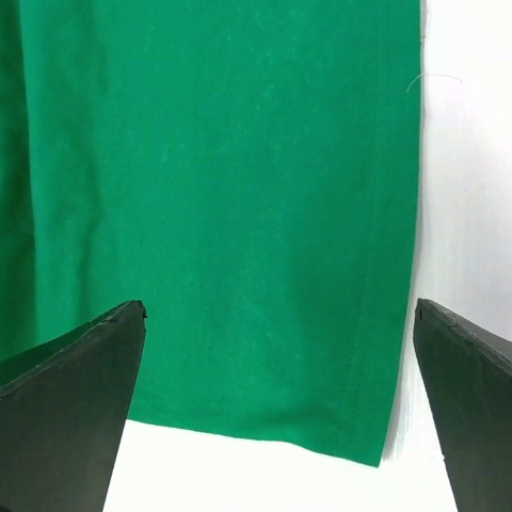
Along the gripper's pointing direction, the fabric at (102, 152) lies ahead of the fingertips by 12.6 centimetres.
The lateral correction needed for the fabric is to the left.
